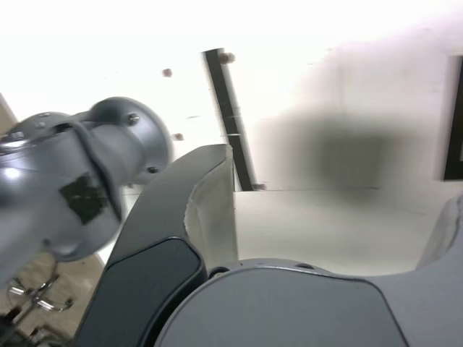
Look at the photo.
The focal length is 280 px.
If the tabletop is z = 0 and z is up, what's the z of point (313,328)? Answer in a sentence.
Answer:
Its height is 22.1 cm.
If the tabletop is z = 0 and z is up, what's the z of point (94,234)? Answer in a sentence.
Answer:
It's 11.6 cm up.
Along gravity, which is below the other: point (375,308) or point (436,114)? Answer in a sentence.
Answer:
It's point (436,114).
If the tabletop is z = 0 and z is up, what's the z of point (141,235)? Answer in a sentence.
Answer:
It's 20.4 cm up.
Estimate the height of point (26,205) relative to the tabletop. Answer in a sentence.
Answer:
Its height is 14.6 cm.
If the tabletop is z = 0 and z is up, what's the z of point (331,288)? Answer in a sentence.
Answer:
It's 21.2 cm up.
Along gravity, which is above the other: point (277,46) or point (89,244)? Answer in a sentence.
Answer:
It's point (89,244).
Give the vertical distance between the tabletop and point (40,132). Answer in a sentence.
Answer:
It's 10.4 cm up.
